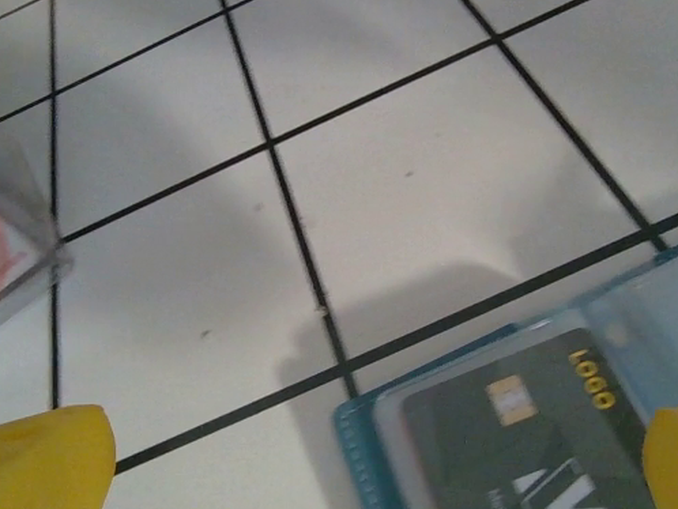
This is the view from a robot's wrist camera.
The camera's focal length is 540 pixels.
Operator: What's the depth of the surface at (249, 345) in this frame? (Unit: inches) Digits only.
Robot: 7
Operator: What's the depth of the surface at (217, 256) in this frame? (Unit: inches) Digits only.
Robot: 8
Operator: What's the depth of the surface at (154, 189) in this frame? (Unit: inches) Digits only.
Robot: 9
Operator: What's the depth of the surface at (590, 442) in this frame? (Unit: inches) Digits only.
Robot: 5
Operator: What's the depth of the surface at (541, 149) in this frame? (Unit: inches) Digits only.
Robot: 7
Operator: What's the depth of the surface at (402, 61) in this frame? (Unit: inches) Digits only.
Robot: 9
